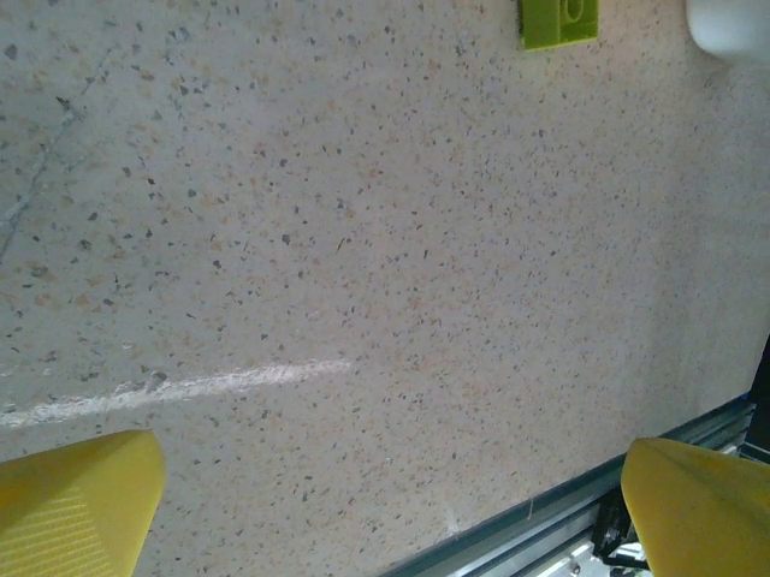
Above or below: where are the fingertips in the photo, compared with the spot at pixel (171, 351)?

below

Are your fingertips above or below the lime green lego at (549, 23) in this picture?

below

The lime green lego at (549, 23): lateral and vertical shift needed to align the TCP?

right: 70 mm, up: 84 mm

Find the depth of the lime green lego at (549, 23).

about 210 mm

